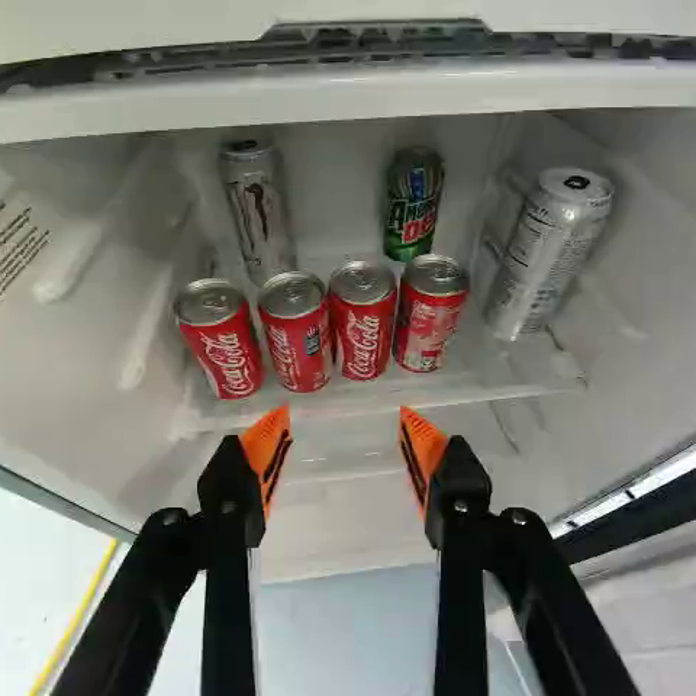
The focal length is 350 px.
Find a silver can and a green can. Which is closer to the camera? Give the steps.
Silver can: pixel (258, 218), depth: about 36.0 cm
Green can: pixel (413, 206), depth: about 39.7 cm
Depths: 36.0 < 39.7
Closer: silver can
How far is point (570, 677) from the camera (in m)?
0.081
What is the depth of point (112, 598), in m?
0.094
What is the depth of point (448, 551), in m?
0.109
